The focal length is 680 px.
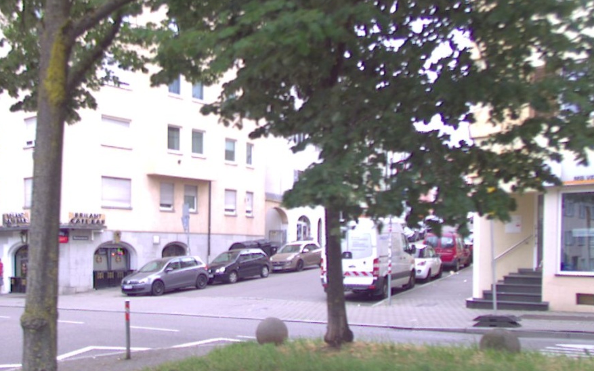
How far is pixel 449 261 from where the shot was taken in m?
32.3

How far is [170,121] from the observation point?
1301 inches

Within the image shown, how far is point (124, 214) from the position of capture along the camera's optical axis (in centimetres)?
3108

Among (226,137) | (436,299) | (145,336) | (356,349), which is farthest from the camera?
(226,137)

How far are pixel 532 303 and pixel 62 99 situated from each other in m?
14.8

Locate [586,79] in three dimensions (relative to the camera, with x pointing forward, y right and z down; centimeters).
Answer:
(677, 260, -91)

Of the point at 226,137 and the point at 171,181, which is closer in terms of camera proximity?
the point at 171,181

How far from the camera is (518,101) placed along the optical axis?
7268mm

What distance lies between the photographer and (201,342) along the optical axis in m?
8.73

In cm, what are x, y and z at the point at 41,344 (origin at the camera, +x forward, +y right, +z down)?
(962, -384, 230)

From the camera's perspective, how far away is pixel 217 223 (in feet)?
119

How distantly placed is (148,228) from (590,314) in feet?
70.4

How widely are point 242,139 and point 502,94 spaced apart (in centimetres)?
3171

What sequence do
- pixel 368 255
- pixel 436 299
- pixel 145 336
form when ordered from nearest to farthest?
pixel 145 336, pixel 436 299, pixel 368 255

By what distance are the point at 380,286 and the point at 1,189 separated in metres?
20.3

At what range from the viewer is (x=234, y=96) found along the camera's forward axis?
634cm

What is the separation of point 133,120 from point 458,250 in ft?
53.5

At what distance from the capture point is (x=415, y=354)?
258 inches

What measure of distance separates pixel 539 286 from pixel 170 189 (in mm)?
20254

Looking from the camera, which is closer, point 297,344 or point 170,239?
point 297,344

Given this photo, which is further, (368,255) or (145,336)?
(368,255)

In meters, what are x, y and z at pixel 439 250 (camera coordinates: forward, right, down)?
(32.50, 6.52, 2.99)

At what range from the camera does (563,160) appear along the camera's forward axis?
22.9 feet
